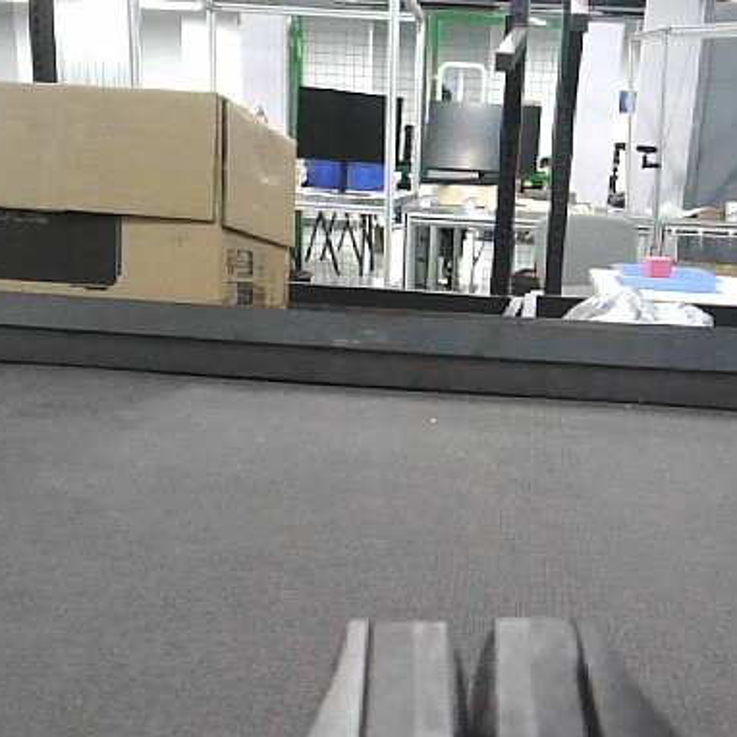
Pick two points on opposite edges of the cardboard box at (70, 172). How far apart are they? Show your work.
True size ≈ 20.7 cm
Edge pixels: (64, 292), (76, 86)
Size in pixels = √((76 - 64)² + (292 - 86)²) = 206 px
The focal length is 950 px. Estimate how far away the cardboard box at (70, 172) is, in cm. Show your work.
Distance from the camera = focal length × true size / size in pixels = 950 × 20.7 / 206 = 95.5 cm
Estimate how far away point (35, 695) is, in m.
0.419
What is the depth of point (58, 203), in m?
0.982
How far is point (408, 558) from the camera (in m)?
0.579
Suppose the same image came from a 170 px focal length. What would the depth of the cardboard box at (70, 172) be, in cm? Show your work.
Distance from the camera = focal length × true size / size in pixels = 170 × 20.7 / 206 = 17.1 cm
